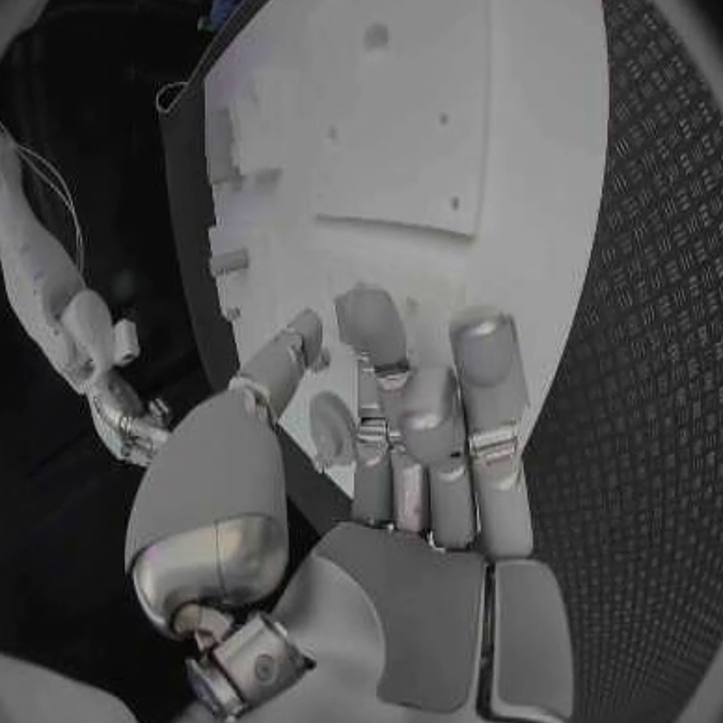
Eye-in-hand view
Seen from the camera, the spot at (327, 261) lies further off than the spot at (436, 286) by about 5 centimetres.
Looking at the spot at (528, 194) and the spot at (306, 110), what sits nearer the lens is the spot at (528, 194).
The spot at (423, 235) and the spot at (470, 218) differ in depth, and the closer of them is the spot at (470, 218).
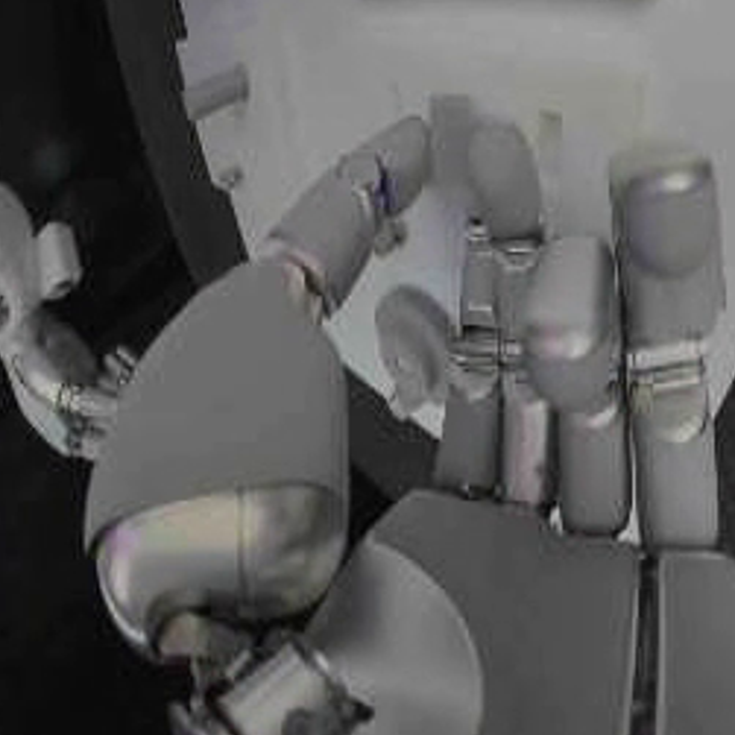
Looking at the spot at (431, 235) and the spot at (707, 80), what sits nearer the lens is the spot at (707, 80).
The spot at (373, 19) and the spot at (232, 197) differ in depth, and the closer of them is the spot at (373, 19).
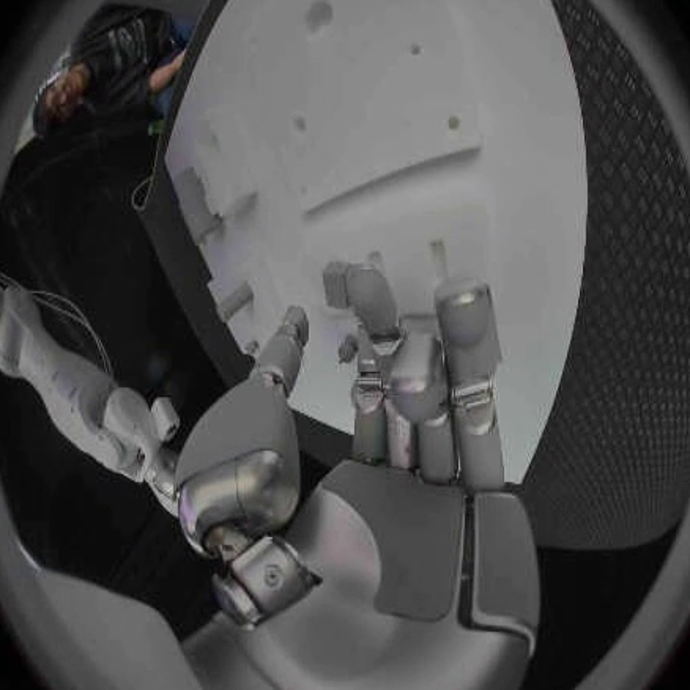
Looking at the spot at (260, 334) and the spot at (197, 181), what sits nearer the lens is the spot at (197, 181).
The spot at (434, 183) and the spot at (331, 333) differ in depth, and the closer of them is the spot at (434, 183).
